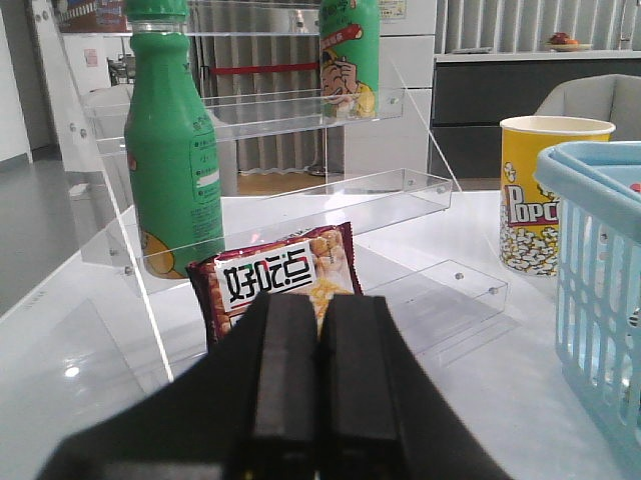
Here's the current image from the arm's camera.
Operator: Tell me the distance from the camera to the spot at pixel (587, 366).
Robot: approx. 14.5 inches
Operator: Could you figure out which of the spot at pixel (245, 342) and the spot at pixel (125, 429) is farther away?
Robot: the spot at pixel (245, 342)
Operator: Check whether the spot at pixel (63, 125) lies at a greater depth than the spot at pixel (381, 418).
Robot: yes
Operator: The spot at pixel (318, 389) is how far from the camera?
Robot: approx. 3.2 inches
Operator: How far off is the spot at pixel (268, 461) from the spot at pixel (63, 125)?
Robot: approx. 19.0 inches
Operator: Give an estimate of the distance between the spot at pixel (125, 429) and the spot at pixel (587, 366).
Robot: approx. 15.2 inches
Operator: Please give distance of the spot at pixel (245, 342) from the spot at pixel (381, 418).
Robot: approx. 1.2 inches
